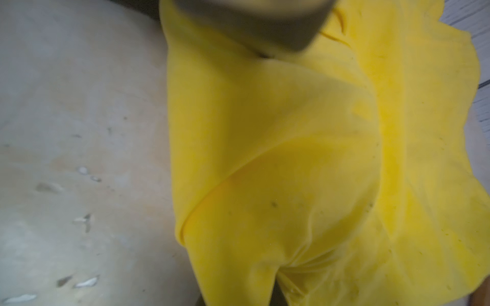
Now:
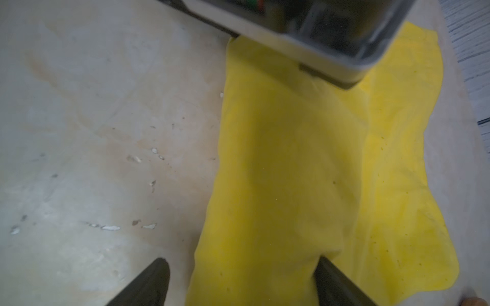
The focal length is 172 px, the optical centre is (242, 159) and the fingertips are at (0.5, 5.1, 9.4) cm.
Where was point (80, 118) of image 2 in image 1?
out of view
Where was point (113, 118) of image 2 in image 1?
[6, 130]
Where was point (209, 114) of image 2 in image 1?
[165, 108]
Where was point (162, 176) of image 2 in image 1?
[100, 205]
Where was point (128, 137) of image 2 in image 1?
[35, 156]
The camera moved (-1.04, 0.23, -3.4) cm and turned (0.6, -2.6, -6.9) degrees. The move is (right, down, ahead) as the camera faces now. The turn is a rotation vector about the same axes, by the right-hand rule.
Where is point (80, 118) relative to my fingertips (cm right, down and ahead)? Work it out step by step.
Match in image 1: out of view, so can't triangulate
Estimated depth ≈ 10.3 cm
Right of the camera ≈ -9.7 cm
Down from the camera ≈ -2.3 cm
From the fingertips = (right, down, depth) - fingertips = (-9.7, -2.3, 10.3) - (0.5, 5.1, 9.4) = (-10.2, -7.4, 0.9) cm
Would the fingertips close on that exact spot? no
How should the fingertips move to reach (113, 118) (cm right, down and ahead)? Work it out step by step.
Match in image 1: (6, 130)
Lens distortion: small
Corrected for the turn = (6, 130) rotated by (-0.6, 2.6, 6.9) degrees = (32, 107)
Parallax in x = 32 - 113 = -81 px
Pixels from centre = 32 - 242 = -210 px
Depth = (focal length * move right - pixels from centre * move ahead) / parallax = (172 * (-1.04) - (-210) * (-3.4)) / (-81) = (-178.88 - 714) / (-81) = -892.88 / (-81) = 11.0 cm
Right of the camera ≈ -8.2 cm
Down from the camera ≈ -2.4 cm
From the fingertips = (right, down, depth) - fingertips = (-8.2, -2.4, 11.0) - (0.5, 5.1, 9.4) = (-8.7, -7.5, 1.6) cm
Would the fingertips close on that exact spot? no
